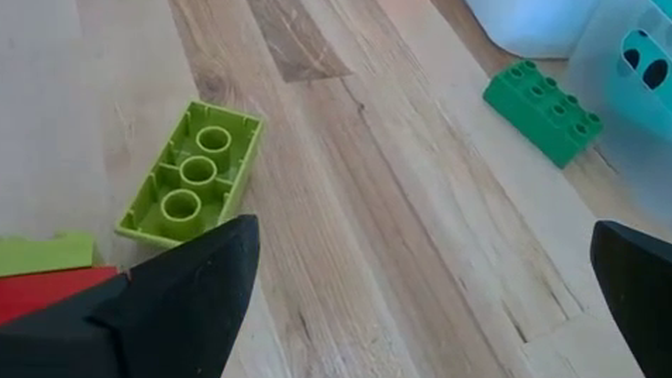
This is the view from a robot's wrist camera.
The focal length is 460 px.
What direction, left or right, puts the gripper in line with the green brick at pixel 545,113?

Right

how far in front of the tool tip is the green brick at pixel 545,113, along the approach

15.5 cm

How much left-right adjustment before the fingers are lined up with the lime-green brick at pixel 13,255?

11.6 cm to the left

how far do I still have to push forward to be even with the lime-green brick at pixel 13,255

1.4 cm

